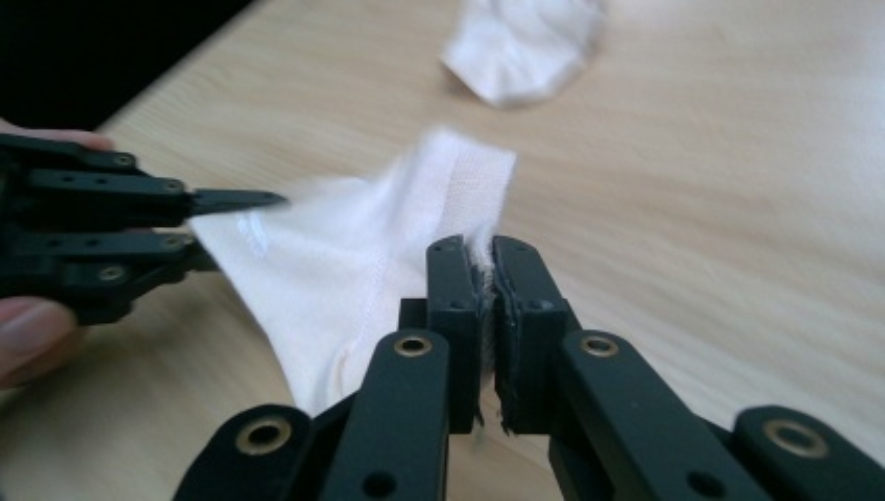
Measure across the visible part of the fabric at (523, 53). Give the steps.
Actual span ≈ 7.5 cm
Edge pixels: (443, 53), (585, 53)
Span in the image = 585 − 443 = 142 px
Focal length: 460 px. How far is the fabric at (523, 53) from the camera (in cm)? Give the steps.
Distance = focal length × actual span ÷ span in the image = 460 × 7.5 ÷ 142 = 24.3 cm
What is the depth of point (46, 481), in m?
0.19
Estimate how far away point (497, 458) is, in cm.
13.7
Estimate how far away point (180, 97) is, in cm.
38.0
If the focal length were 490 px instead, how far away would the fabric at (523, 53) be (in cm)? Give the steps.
Distance = focal length × actual span ÷ span in the image = 490 × 7.5 ÷ 142 = 25.9 cm
